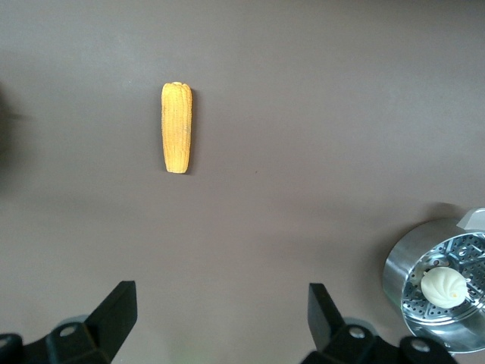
Q1. Compute the x-y correction (end-effector frame, no approach) needed to point the gripper at the corn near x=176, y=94. Report lengths in m. Format: JSON Positive means right and down.
A1. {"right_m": -0.099, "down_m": -0.168}

Q2. What's the forward offset of the corn from the fingertips along the tool axis? Report lengths in m. Format: JSON
A2. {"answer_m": 0.345}

